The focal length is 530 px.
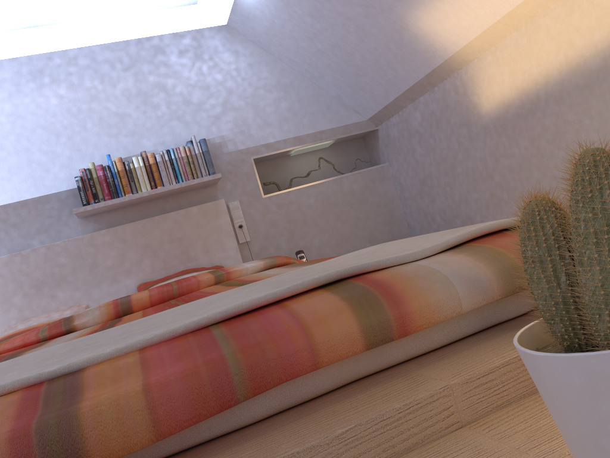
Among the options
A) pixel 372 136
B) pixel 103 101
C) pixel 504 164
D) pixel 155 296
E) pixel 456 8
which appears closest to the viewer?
pixel 155 296

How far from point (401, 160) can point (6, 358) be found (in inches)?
118

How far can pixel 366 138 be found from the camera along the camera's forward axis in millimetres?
4254

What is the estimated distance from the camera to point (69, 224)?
3335 mm

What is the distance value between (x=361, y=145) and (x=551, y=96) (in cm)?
199

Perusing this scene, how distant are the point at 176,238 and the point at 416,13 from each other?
1.96 m

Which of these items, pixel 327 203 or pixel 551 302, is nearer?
pixel 551 302

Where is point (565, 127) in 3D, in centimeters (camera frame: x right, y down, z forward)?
(119, -46, 241)

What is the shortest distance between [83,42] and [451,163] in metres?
2.51

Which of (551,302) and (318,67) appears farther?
(318,67)

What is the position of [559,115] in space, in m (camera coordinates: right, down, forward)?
(1.17, -0.52, 2.42)

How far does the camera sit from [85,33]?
349cm

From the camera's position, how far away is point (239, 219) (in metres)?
3.63

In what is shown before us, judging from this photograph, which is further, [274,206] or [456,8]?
[274,206]

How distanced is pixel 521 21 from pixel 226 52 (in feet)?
6.72

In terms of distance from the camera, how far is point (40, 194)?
130 inches

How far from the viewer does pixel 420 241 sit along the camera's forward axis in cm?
100

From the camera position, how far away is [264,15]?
11.3ft

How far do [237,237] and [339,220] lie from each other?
764 millimetres

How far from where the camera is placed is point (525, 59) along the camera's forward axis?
8.27 ft

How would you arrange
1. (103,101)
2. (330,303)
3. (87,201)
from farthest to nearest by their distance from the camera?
(103,101)
(87,201)
(330,303)

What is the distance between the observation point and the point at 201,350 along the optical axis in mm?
693

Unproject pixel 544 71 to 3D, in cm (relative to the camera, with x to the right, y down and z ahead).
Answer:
(110, -72, 243)
